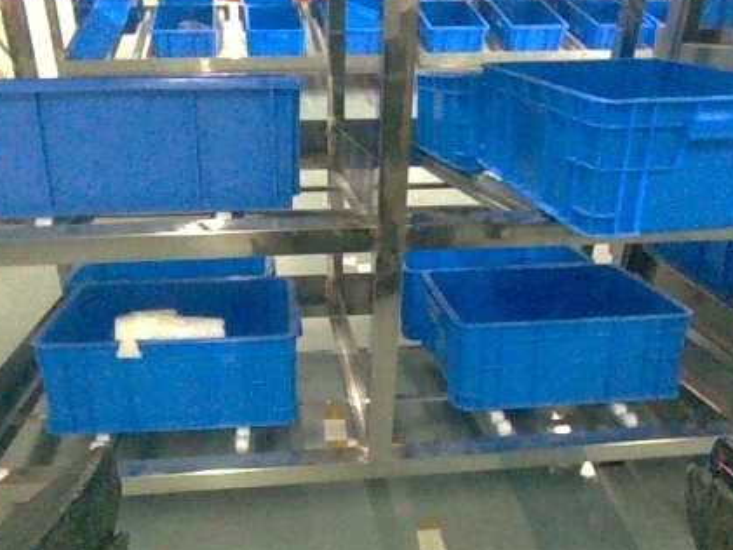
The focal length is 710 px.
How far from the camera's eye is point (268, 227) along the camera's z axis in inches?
35.69

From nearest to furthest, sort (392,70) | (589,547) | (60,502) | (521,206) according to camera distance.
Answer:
(60,502)
(392,70)
(521,206)
(589,547)

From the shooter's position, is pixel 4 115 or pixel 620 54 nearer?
pixel 4 115

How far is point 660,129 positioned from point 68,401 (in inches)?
37.25

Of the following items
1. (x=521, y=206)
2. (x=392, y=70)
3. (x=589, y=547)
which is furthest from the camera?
(x=589, y=547)

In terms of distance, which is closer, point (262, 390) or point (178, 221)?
point (178, 221)

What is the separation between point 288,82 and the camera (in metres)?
0.891

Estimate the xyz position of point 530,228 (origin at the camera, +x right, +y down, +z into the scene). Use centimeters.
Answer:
(21.4, -6.0, 93.0)

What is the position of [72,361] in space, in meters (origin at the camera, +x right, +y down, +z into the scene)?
(-0.463, 0.136, 1.091)

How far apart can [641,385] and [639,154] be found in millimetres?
591

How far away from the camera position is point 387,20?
0.805m

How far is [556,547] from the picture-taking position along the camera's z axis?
130.0cm

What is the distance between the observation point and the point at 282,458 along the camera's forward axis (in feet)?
3.665

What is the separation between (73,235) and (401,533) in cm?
82.3

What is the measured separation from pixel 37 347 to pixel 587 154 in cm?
84.9

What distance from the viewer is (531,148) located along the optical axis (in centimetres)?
98.2

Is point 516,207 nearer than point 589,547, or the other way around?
point 516,207

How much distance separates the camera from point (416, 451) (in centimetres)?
113.9

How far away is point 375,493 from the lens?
55.34 inches

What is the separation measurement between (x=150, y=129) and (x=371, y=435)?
1.809 ft

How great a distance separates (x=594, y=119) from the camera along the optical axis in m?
0.801

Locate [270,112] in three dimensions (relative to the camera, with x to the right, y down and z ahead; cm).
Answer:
(-12.3, -20.7, 90.1)

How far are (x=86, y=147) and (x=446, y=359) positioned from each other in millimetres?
703
